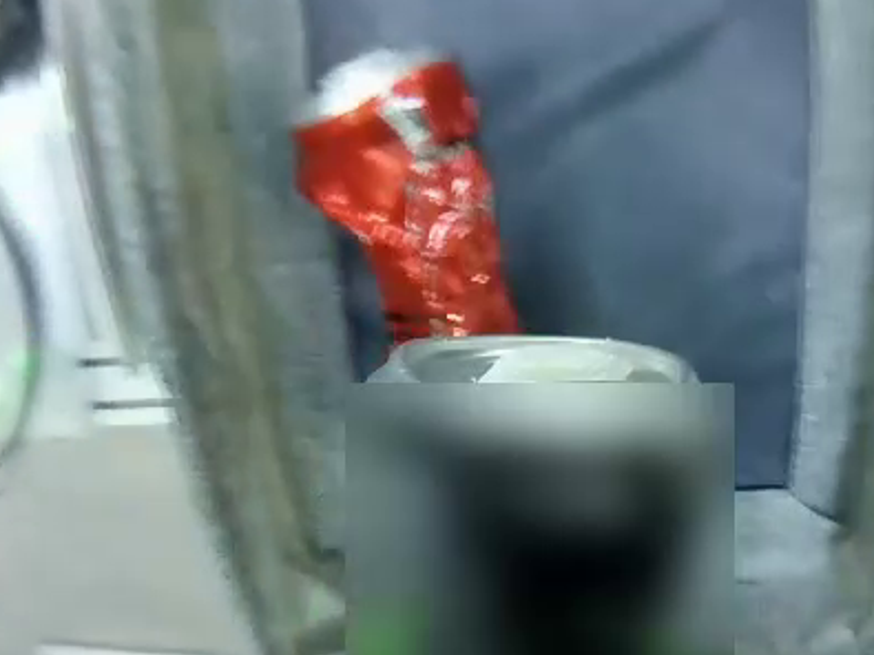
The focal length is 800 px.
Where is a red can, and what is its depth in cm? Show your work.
Location: (390, 160)
Endpoints: (324, 214), (492, 184)
Size in the image = √((492 - 324)² + (214 - 184)²) = 171 px
Actual size ≈ 4.4 cm
Distance = focal length × actual size / size in the image = 800 × 4.4 / 171 = 20.6 cm
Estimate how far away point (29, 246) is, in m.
0.406
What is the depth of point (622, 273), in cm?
26.1
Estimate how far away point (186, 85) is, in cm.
19.8
